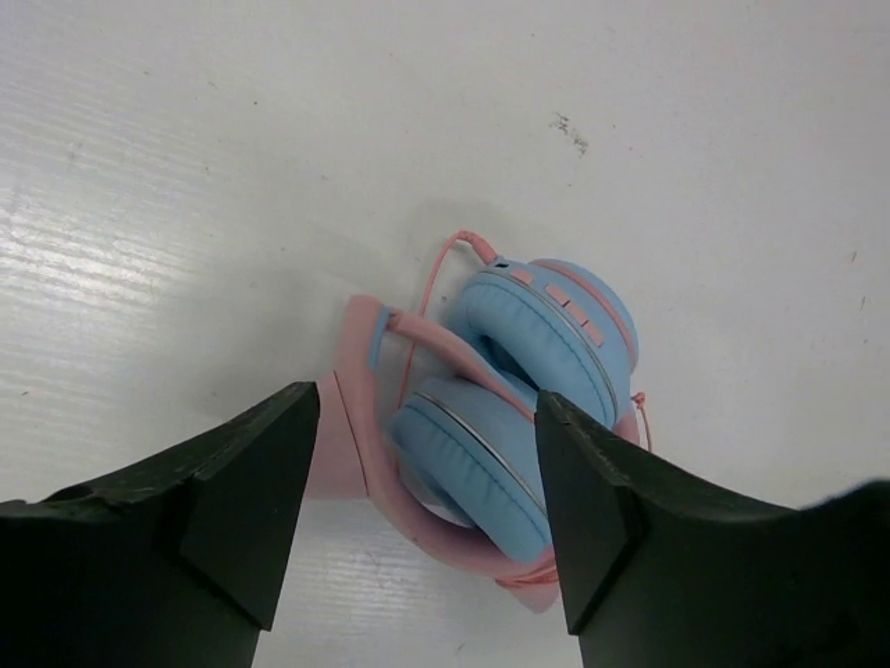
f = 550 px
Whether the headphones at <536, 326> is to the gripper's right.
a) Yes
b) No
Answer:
a)
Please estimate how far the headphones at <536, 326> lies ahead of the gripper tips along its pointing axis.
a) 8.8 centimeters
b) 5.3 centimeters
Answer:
b)
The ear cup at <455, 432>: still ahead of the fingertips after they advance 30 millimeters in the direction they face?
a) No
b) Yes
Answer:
a)
